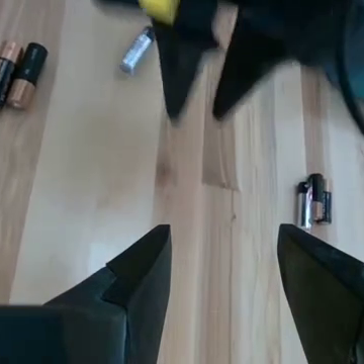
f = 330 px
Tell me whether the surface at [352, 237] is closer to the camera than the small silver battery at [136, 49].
Nope

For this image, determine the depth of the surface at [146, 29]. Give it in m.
Maybe 0.291 meters.

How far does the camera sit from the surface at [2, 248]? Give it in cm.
It's about 20.3 centimeters away.

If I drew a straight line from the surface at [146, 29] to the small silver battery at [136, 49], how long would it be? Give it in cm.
Around 2.9 centimeters, point to point.

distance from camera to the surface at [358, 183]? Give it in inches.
Estimated at 15.3 inches.

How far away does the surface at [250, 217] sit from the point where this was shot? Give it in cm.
Approximately 29.8 centimeters.

